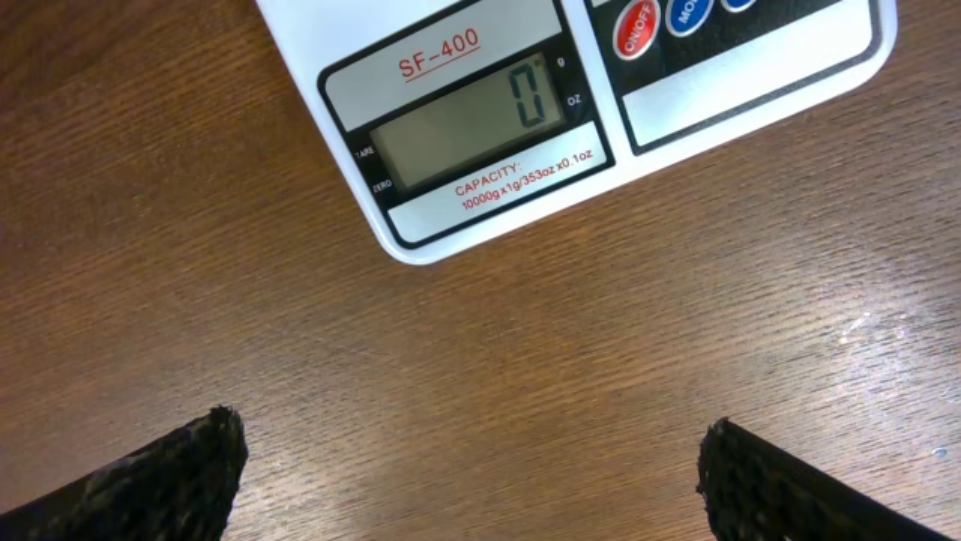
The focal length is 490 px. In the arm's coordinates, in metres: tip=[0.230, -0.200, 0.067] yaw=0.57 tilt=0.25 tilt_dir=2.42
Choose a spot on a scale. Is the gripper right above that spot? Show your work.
Scale: pixel (499, 105)
Spot straight below the gripper: (493, 322)
Error right in the image: about 0.001 m
Error up in the image: about 0.070 m
Image right, in the arm's axes = (cos(yaw), sin(yaw)) = (cos(0.57), sin(0.57)) = (0.842, 0.540)
Image up, in the arm's axes = (-sin(yaw), cos(yaw)) = (-0.540, 0.842)
Move = error right * image right + error up * image up = 0.001 * (0.842, 0.540) + 0.070 * (-0.540, 0.842) = (-0.037, 0.059) m
Target = tip + move = (0.230, -0.200) + (-0.037, 0.059) = (0.193, -0.141) m
Distance to move = sqrt((-0.037)^2 + 0.059^2) = 0.070 m
Lined up (within 0.02 m)? 0.070 >= 0.02, so no
